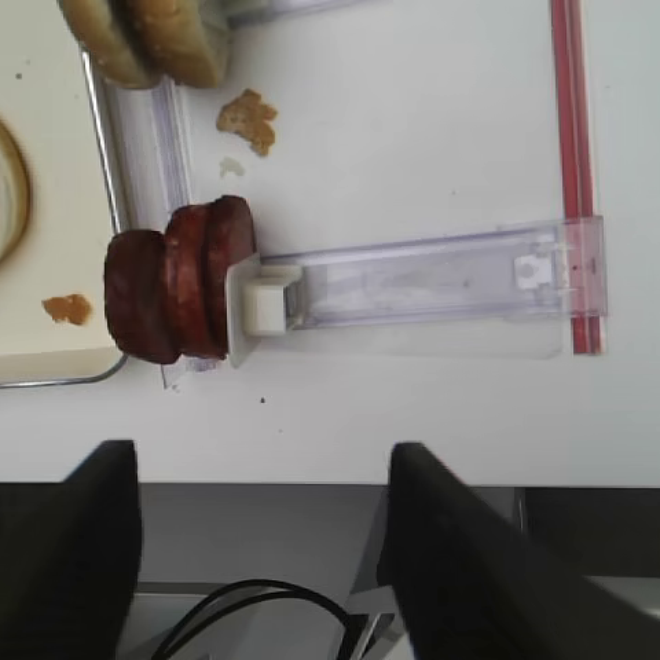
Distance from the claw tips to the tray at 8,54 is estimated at 27 centimeters.
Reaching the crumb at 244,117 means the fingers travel 1 centimeter to the left, 4 centimeters up and 20 centimeters forward.
